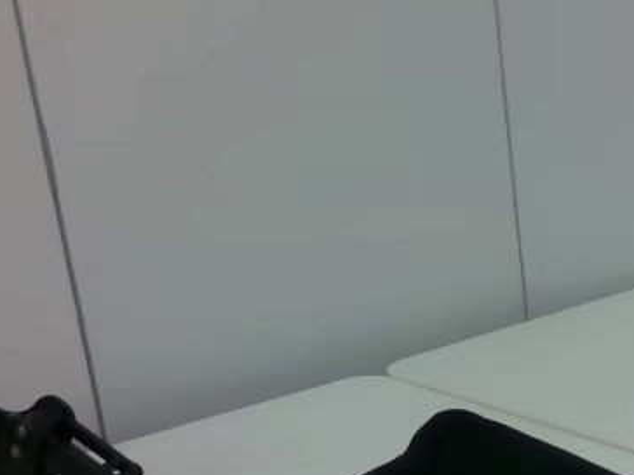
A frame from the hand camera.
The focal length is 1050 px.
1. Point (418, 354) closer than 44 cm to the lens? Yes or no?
no
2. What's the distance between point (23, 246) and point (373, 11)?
It comes to 32.8 cm.
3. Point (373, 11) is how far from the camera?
Approximately 86.5 cm.
